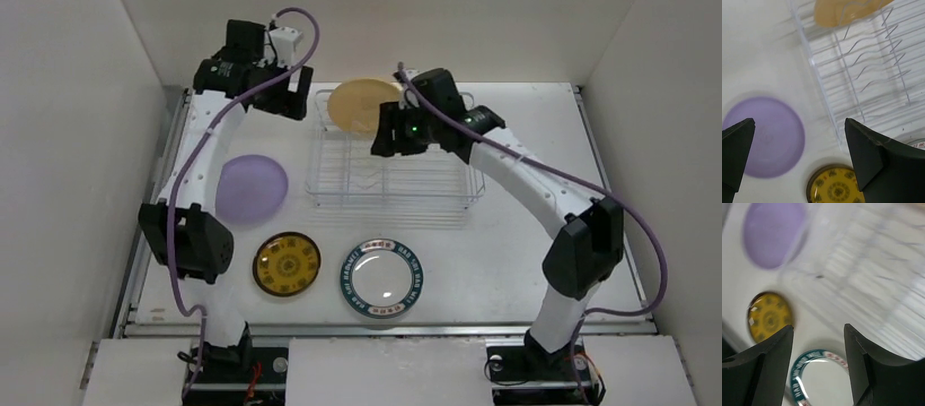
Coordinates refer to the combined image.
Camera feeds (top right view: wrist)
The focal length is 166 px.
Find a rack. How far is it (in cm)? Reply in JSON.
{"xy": [858, 84], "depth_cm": 38.9}
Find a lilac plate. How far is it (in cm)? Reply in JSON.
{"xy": [767, 135], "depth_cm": 40.4}
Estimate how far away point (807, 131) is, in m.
0.403
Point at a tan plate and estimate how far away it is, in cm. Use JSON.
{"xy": [846, 10], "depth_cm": 29.6}
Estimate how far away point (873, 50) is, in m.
0.379
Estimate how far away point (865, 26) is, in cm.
37.2
